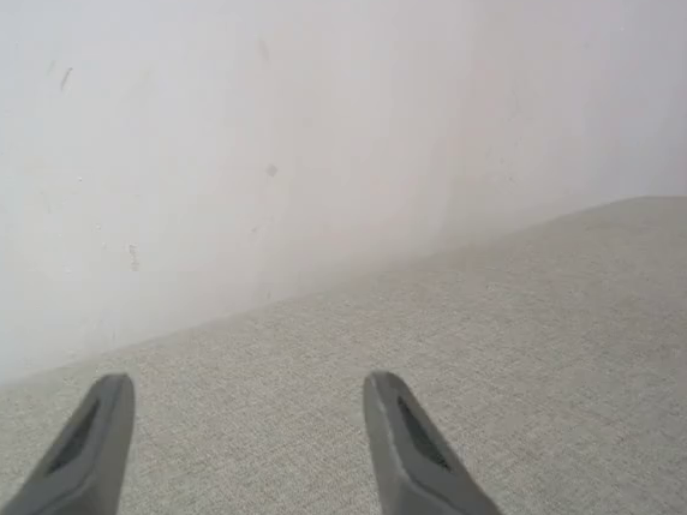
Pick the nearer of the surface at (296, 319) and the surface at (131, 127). the surface at (296, 319)
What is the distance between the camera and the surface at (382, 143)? approx. 0.549 m
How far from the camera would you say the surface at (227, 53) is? approx. 0.423 m
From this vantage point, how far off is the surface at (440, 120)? approx. 0.584 m
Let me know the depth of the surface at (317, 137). approx. 0.500 m
